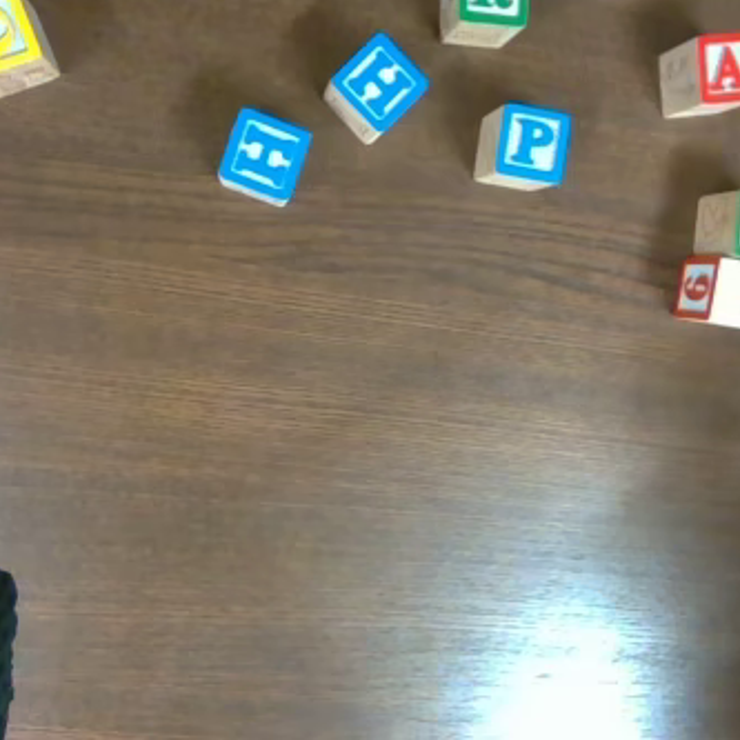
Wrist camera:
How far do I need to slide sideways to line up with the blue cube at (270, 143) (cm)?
3.9 left
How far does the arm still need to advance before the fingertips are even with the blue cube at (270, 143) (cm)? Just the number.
22.5
